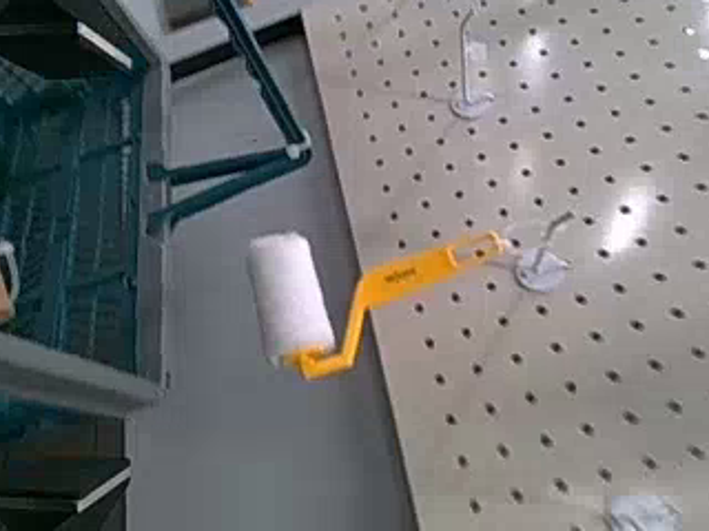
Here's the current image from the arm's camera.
Query: Is the white paint roller at column 286, row 299 or is pixel column 608, row 56 the farther one from the camera? Use a full sentence.
Result: Seen from the camera, of the white paint roller at column 286, row 299 and pixel column 608, row 56 the further one is pixel column 608, row 56.
Query: Which is farther away in this picture, pixel column 665, row 399 or pixel column 386, row 498? Use a full sentence.
Result: Seen from the camera, of pixel column 665, row 399 and pixel column 386, row 498 the further one is pixel column 386, row 498.
Query: As seen in the photo, which lies farther from the camera: pixel column 333, row 54 or pixel column 304, row 372? Use a full sentence.
Result: Between pixel column 333, row 54 and pixel column 304, row 372, the one lying at greater depth is pixel column 333, row 54.
Query: Let me check the distance from pixel column 386, row 498 to the white paint roller at column 286, row 299. Reply in plain English.
Result: Straight-line distance, pixel column 386, row 498 to the white paint roller at column 286, row 299: 18.8 centimetres.
Query: how about pixel column 140, row 279, is it farther than 20 centimetres from the camera
Write 1 for yes and 0 for no.
Result: 1
